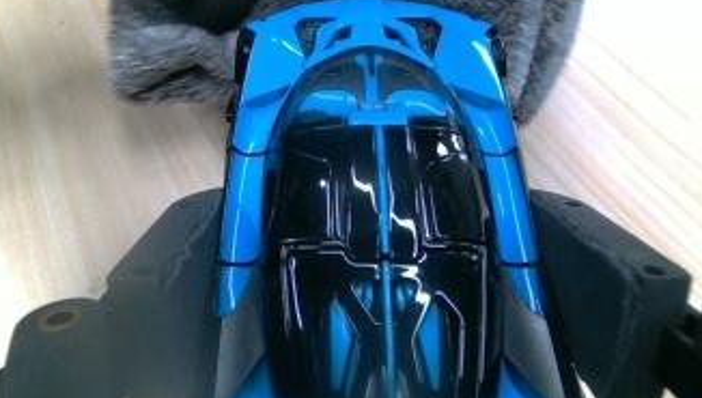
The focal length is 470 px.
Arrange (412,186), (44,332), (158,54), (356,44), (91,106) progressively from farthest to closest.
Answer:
(91,106) → (158,54) → (356,44) → (412,186) → (44,332)

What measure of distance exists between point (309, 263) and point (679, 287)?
0.051 meters

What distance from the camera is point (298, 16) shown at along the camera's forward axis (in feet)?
0.363

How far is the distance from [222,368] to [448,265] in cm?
3.8

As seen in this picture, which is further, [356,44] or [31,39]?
[31,39]

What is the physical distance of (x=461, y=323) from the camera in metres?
0.073

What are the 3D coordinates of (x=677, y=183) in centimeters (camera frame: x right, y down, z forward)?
(11.4, -0.5, 16.8)

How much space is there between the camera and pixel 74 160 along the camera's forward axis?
7.19 inches

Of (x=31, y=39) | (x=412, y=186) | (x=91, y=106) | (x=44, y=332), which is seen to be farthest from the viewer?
(x=31, y=39)

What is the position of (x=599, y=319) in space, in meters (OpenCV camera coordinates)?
(0.036, 0.018, 0.070)

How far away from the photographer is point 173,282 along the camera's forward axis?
64 mm

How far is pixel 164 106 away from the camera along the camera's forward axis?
0.639ft

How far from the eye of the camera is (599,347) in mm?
70

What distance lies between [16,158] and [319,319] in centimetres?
17.7

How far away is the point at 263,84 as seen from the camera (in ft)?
0.311

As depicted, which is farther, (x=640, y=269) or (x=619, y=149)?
(x=619, y=149)

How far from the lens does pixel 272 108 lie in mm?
92

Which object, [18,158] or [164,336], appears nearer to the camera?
[164,336]

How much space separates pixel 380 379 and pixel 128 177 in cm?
14.6

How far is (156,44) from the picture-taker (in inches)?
5.57

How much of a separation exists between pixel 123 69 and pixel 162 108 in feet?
0.171

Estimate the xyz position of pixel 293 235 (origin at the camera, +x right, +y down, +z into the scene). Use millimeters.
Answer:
(-9, 6, 77)
